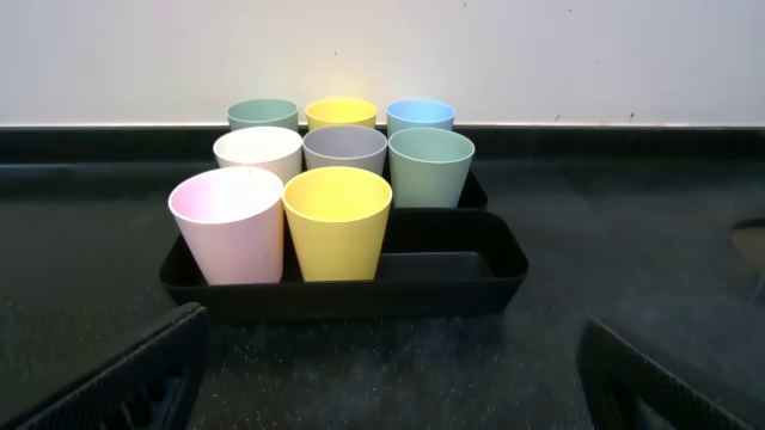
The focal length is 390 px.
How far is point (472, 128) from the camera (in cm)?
48.5
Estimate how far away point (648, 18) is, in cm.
44.6
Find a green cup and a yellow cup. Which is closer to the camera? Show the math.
Green cup: pixel (432, 151), depth ≈ 36.8 cm
Yellow cup: pixel (336, 197), depth ≈ 29.9 cm
Comparison: 29.9 < 36.8
Closer to the camera: yellow cup
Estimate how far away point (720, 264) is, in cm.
35.5
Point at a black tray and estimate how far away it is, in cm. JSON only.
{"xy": [452, 266], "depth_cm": 33.5}
